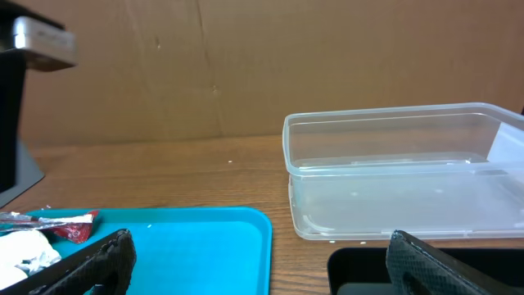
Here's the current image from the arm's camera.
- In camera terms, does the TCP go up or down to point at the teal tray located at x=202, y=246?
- Down
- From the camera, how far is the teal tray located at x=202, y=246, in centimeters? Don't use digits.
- Thirty-four centimetres
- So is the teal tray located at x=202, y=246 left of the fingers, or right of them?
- Left
